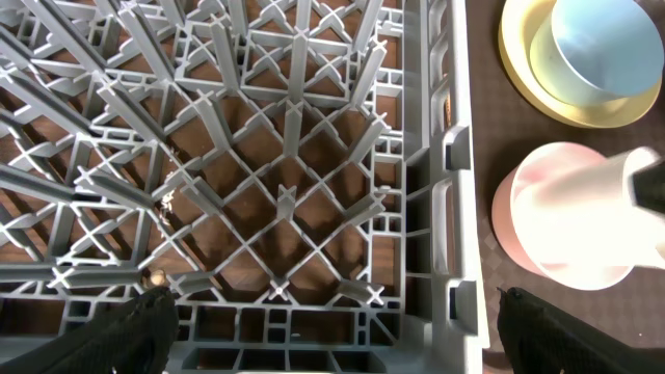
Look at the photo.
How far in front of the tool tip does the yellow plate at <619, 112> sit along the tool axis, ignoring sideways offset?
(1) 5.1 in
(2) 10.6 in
2

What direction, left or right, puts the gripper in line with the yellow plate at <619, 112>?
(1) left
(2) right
2

